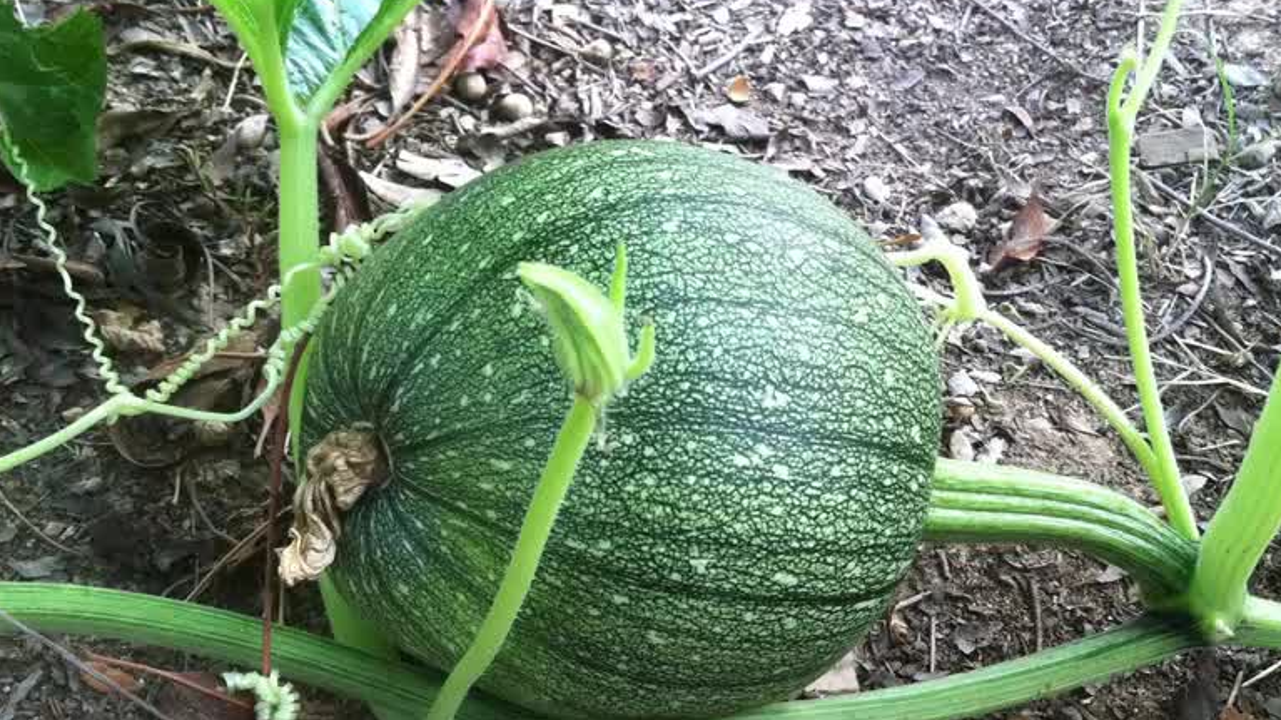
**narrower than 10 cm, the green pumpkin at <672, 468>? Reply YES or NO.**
NO.

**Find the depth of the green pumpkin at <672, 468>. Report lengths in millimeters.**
Around 543 mm.

